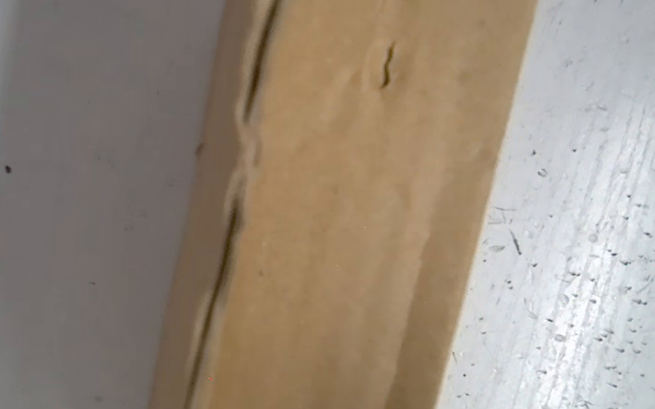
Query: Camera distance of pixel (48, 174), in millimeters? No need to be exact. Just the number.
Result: 251
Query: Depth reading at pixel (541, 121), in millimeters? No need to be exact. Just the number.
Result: 260
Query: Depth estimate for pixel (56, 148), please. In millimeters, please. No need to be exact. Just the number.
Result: 251
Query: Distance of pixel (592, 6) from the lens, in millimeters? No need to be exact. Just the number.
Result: 262
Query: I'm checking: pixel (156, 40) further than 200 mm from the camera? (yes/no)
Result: Yes.
